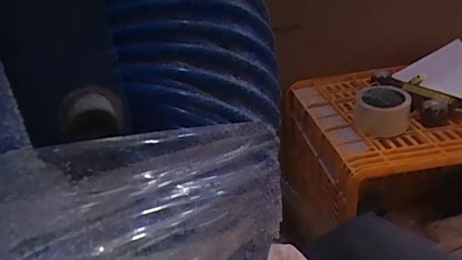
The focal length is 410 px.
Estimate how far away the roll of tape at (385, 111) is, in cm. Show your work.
Edges: (353, 111), (410, 111)
Physical span: about 10.6 cm
Span in the image = 410 - 353 = 57 px
Distance from the camera = focal length * physical span / span in the image = 410 * 10.6 / 57 = 76.2 cm
